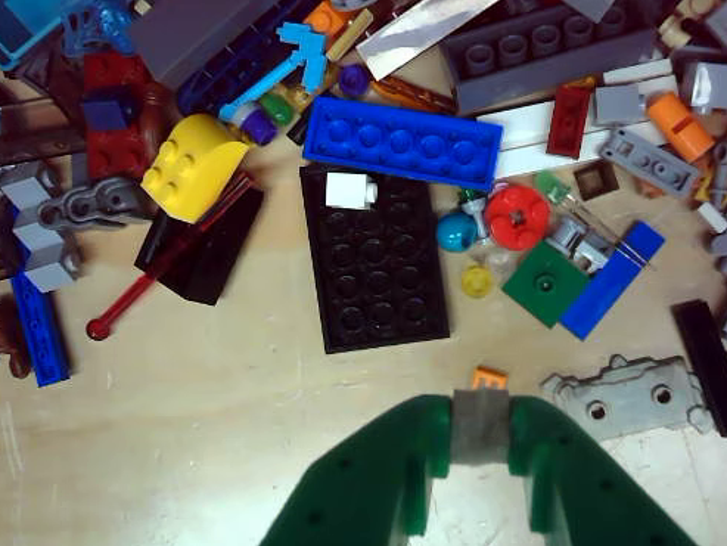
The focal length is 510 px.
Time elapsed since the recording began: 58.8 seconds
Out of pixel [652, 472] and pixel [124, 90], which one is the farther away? pixel [124, 90]
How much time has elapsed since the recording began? 58.8 seconds
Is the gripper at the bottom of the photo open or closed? Closed
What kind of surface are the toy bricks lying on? They are lying on a light, wood-coloured surface.
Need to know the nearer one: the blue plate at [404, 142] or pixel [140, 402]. the blue plate at [404, 142]
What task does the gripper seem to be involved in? Picking up or sorting toy bricks
